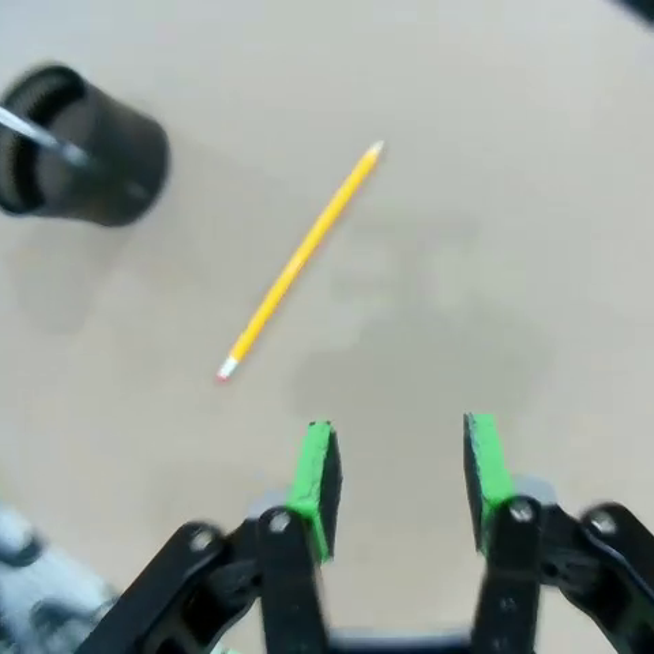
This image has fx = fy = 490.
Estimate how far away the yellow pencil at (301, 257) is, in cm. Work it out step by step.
Actual span: about 17.9 cm
Edge pixels: (218, 379), (380, 141)
Span in the image = sqrt((380 - 218)^2 + (379 - 141)^2) = 288 px
Distance = focal length * actual span / span in the image = 490 * 17.9 / 288 = 30.5 cm
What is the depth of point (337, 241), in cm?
29.3
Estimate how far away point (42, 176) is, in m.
0.23
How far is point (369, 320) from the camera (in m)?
0.30
